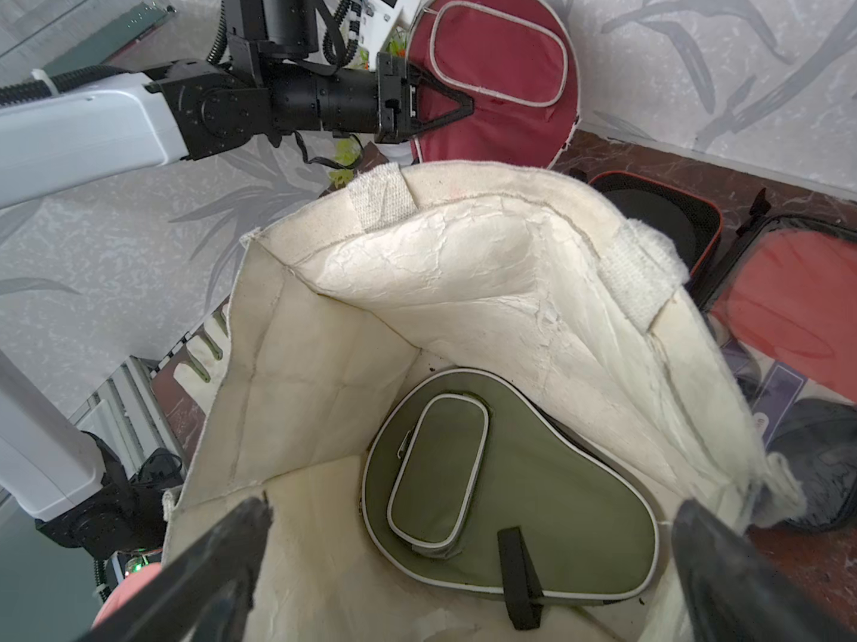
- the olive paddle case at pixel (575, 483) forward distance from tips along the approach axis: 20.1 cm
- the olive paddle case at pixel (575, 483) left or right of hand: Right
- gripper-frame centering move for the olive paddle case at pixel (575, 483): Right by 10.3 cm; down by 23.8 cm
